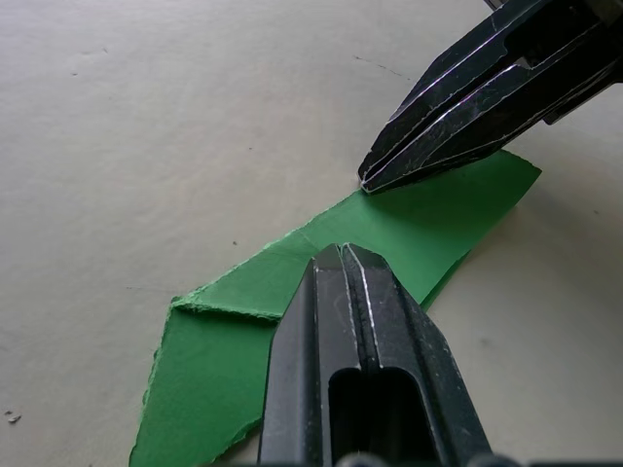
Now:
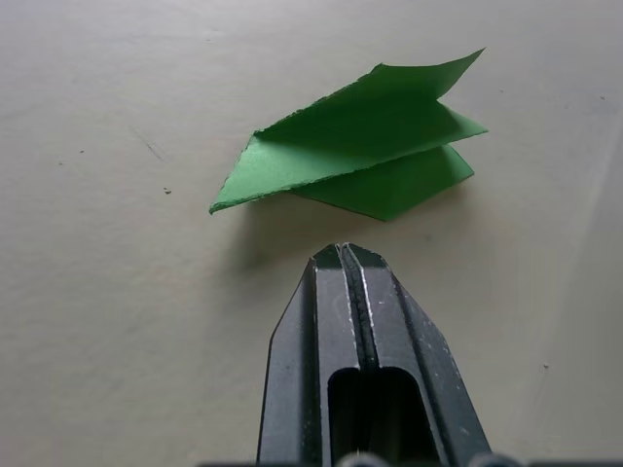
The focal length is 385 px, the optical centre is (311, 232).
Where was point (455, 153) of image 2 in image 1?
moved
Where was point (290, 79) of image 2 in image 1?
[210, 92]
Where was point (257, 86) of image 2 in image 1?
[157, 118]
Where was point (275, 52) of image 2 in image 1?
[182, 51]
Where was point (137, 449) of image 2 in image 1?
out of view
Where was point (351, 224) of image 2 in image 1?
hidden
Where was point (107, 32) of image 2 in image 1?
out of view
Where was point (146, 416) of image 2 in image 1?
out of view
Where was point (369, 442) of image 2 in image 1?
on the gripper
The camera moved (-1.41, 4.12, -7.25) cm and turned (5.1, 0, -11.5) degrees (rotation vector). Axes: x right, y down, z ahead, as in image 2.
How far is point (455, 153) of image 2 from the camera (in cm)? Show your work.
Same point in image 1: it moved, so can't triangulate
Depth ≈ 20.6 cm
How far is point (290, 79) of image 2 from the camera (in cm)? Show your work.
Same point in image 1: (210, 92)
Lens distortion: small
Without the rotation = (210, 92) rotated by (-5.1, 0, 11.5) degrees = (239, 113)
Shift in x = 239 − 290 = -51 px
Pixels from centre = 239 − 311 = -72 px
Depth = (focal length × move right − pixels from centre × move ahead) / shift = (385 × (-1.41) − (-72) × (-7.25)) / (-51) = (-542.85 − 522) / (-51) = -1064.85 / (-51) = 20.9 cm
